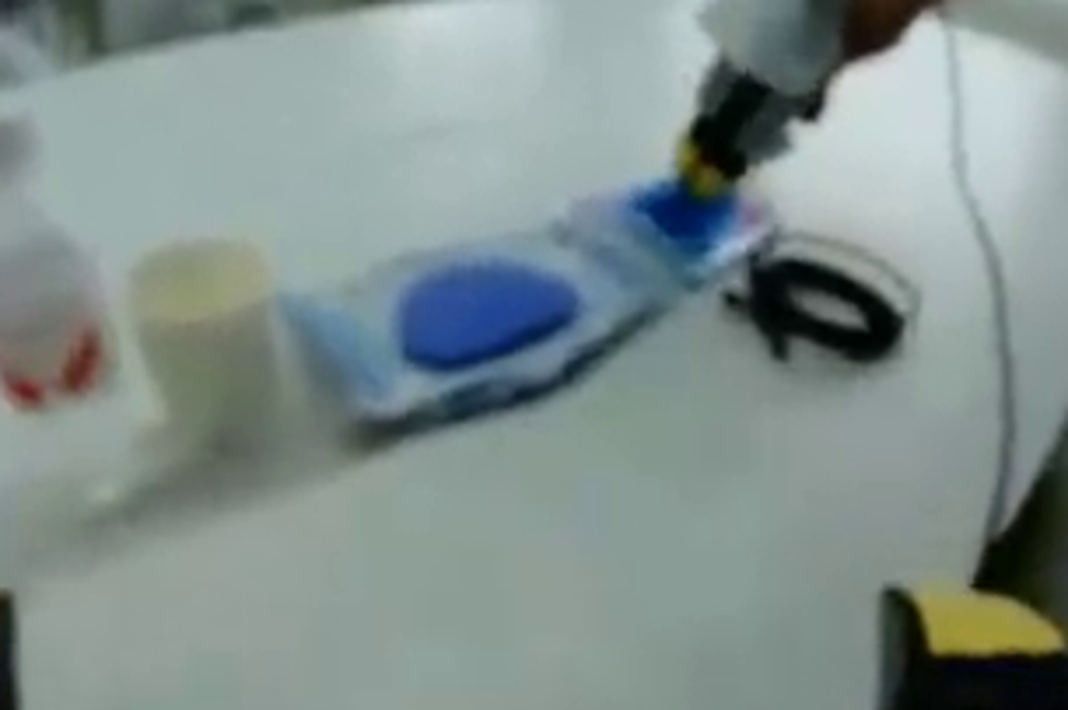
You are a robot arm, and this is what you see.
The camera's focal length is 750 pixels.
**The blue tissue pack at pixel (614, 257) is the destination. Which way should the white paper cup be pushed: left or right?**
Right

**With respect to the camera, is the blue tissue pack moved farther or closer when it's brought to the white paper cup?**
Closer

